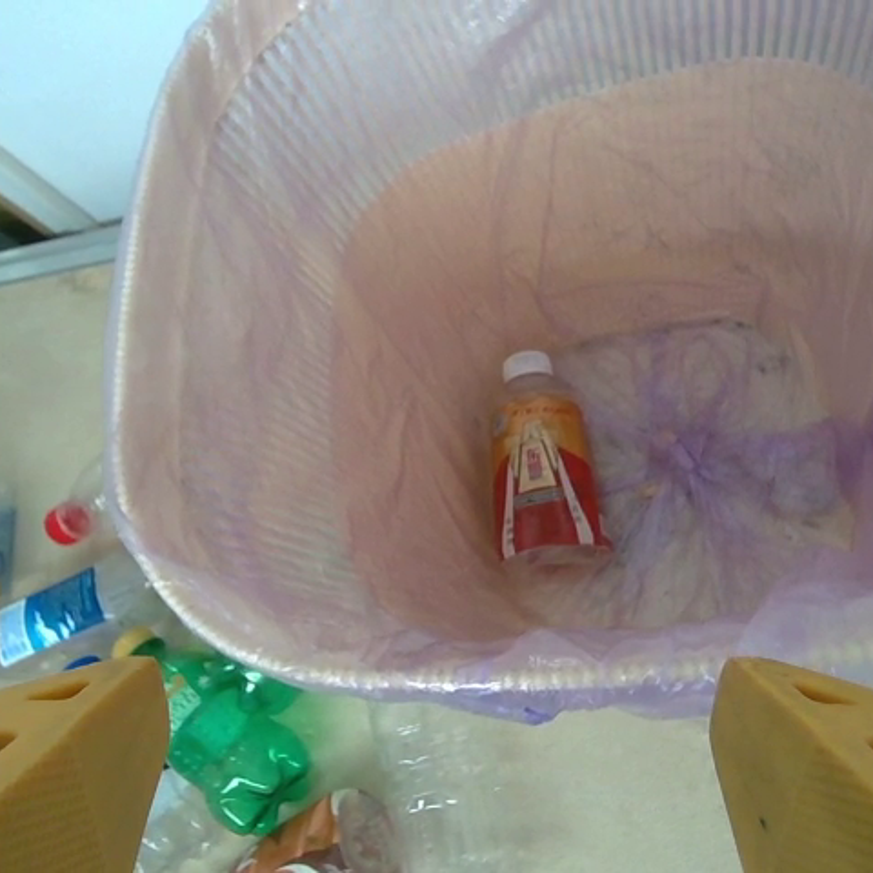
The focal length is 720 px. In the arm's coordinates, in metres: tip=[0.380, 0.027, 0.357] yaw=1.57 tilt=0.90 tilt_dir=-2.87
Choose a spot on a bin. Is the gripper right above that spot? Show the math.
Bin: pixel (220, 364)
Going straight down, the gripper lands at: (514, 700)
Error right in the picture ≈ -0.100 m
Error up in the picture ≈ 0.103 m
Picture right, in the arm's axes = (cos(yaw), sin(yaw)) = (cos(1.57), sin(1.57)) = (0.001, 1.000)
Picture up, in the arm's axes = (-sin(yaw), cos(yaw)) = (-1.000, 0.001)
Move = error right * picture right + error up * picture up = -0.100 * (0.001, 1.000) + 0.103 * (-1.000, 0.001) = (-0.103, -0.100) m
Target = tip + move = (0.380, 0.027) + (-0.103, -0.100) = (0.277, -0.073) m
Length of the move = sqrt((-0.103)^2 + (-0.100)^2) = 0.144 m
Lined up (within 0.02 m)? 0.144 >= 0.02, so no
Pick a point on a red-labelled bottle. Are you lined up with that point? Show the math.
Red-labelled bottle: pixel (544, 477)
Going straight down, the gripper lands at: (514, 700)
Error right in the picture ≈ -0.036 m, after correcting for the viewing angle (in raw pixels, the point is right of the landing spot)
Error up in the picture ≈ 0.121 m
Picture right, in the arm's axes = (cos(yaw), sin(yaw)) = (cos(1.57), sin(1.57)) = (0.001, 1.000)
Picture up, in the arm's axes = (-sin(yaw), cos(yaw)) = (-1.000, 0.001)
Move = error right * picture right + error up * picture up = -0.036 * (0.001, 1.000) + 0.121 * (-1.000, 0.001) = (-0.121, -0.036) m
Target = tip + move = (0.380, 0.027) + (-0.121, -0.036) = (0.259, -0.009) m
Length of the move = sqrt((-0.121)^2 + (-0.036)^2) = 0.126 m
Lined up (within 0.02 m)? 0.126 >= 0.02, so no
